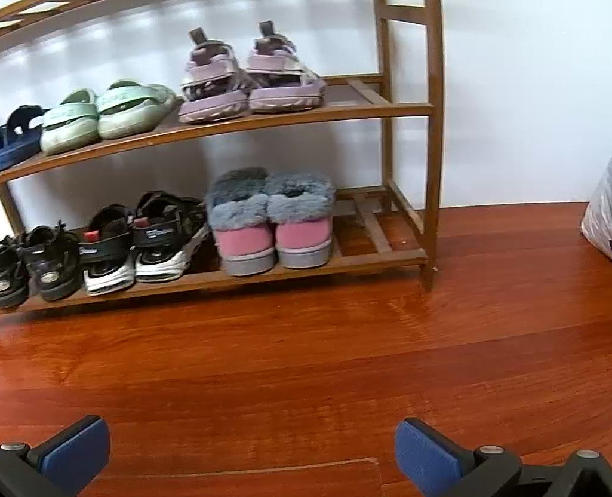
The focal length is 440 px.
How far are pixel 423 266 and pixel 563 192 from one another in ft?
1.533

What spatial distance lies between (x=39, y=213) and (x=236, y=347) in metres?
0.486

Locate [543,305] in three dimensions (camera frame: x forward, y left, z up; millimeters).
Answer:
(558, -336, -68)

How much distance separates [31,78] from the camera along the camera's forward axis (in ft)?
1.946

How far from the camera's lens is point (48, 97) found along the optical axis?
2.016 feet

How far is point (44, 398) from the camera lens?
1.499ft

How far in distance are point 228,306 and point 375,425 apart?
269 mm

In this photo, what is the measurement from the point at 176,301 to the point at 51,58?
0.448m

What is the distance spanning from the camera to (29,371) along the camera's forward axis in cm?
49.7

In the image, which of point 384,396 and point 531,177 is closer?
point 384,396

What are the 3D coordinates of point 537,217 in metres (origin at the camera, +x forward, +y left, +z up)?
(0.775, -0.445, 0.072)

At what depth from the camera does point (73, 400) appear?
1.492ft

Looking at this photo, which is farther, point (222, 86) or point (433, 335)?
point (433, 335)

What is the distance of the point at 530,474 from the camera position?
76 millimetres

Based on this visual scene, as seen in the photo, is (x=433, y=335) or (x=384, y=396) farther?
(x=433, y=335)

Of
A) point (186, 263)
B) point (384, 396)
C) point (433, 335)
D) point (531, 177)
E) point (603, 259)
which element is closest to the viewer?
point (384, 396)

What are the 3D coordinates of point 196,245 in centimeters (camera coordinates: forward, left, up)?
(61.8, 15.5, 0.5)

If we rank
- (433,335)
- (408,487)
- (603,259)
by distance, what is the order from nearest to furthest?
(408,487), (433,335), (603,259)

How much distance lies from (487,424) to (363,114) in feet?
1.151

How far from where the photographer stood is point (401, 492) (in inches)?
13.70

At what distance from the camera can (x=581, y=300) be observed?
56.3cm

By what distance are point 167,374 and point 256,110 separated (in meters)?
0.319

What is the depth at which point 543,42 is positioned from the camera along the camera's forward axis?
655 millimetres
